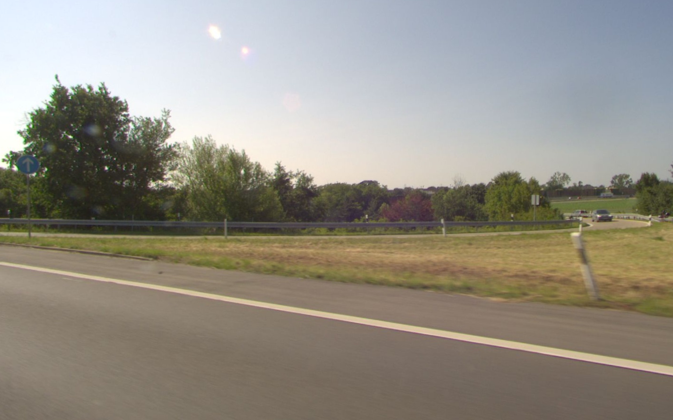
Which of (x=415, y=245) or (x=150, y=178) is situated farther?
(x=150, y=178)

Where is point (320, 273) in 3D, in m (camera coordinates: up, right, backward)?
(-1.30, -0.32, -9.97)

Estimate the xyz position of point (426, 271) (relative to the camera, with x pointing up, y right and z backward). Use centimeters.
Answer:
(-139, 212, -1071)

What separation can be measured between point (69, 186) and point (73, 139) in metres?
3.16

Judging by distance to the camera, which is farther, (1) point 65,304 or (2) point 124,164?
(2) point 124,164

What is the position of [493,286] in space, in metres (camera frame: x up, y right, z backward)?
(-1.38, 2.96, -8.51)

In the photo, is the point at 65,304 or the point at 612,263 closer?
the point at 65,304

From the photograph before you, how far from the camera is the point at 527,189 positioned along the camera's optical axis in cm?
6310

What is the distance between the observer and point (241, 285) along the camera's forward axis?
882 cm

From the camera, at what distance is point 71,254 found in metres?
14.5

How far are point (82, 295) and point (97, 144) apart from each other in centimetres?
2794

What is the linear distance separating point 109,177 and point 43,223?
297 inches

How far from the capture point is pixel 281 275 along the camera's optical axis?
10.2 meters

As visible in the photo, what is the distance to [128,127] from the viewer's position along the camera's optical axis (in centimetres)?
3455

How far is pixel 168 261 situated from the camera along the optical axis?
12596 millimetres

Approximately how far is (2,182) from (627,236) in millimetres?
46274

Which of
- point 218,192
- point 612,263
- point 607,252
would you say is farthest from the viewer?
point 218,192

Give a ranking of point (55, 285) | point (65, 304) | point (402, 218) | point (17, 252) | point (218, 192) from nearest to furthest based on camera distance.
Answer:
point (65, 304) < point (55, 285) < point (17, 252) < point (218, 192) < point (402, 218)

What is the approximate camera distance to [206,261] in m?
11.8

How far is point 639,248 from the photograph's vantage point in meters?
21.9

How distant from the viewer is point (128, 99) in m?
35.1

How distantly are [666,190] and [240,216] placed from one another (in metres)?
69.3

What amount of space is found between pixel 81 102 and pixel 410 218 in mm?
25021
